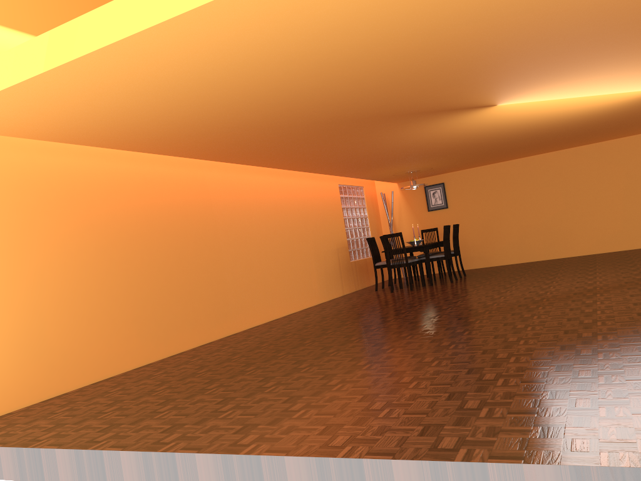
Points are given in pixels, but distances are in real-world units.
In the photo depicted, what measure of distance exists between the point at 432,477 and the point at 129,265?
354 centimetres

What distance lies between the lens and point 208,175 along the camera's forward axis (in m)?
5.83

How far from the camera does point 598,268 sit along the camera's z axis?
659cm

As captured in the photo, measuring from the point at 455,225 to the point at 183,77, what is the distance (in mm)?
6065

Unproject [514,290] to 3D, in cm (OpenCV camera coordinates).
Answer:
(203, 52, 582)

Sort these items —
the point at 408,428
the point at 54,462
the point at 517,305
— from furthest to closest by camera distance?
the point at 517,305, the point at 54,462, the point at 408,428

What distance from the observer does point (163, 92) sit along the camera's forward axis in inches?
120

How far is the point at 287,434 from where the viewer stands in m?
2.29

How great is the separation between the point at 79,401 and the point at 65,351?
569 mm

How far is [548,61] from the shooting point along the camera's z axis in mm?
3620

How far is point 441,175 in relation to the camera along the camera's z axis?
9746mm

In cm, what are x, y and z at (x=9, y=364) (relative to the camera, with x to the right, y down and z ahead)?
(-204, 81, 364)

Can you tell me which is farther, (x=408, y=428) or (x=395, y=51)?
(x=395, y=51)

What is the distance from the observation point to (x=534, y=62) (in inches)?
141

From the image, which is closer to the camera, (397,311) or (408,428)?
(408,428)

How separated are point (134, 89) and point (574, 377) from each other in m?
2.56

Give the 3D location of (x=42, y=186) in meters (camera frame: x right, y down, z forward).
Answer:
(-2.03, -0.40, 4.05)

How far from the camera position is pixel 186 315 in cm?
522

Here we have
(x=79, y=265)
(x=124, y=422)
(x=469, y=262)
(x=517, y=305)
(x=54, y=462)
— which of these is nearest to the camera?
(x=54, y=462)

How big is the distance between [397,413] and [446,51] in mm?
1965

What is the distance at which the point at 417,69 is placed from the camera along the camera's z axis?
11.0 feet

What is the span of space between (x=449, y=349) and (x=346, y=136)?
2.36 meters
